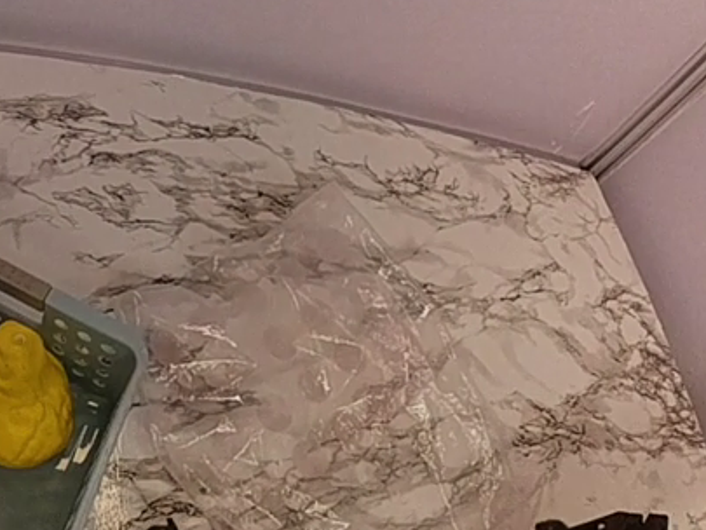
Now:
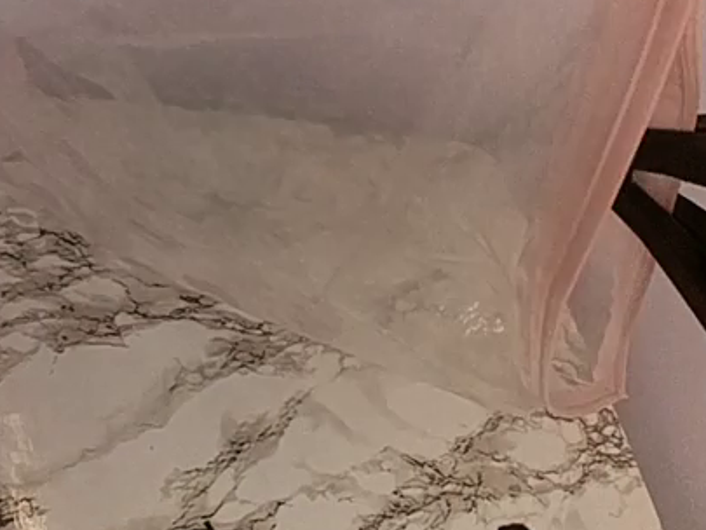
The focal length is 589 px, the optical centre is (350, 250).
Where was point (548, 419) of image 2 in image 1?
[636, 394]
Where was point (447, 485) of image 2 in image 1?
[559, 429]
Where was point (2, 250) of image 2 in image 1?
[229, 203]
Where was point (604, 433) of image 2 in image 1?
[680, 415]
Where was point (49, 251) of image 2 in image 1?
[266, 209]
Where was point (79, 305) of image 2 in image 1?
[291, 252]
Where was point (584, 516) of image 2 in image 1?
[663, 478]
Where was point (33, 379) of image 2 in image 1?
[257, 301]
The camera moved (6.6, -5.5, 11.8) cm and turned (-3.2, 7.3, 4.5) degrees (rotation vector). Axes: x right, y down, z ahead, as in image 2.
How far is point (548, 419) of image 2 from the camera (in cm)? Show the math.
Match in image 1: (636, 394)
Lens distortion: too large to triangulate
Depth ~ 52.8 cm
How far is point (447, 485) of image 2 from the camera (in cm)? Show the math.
Match in image 1: (559, 429)
Lens distortion: too large to triangulate
Depth ~ 42.6 cm
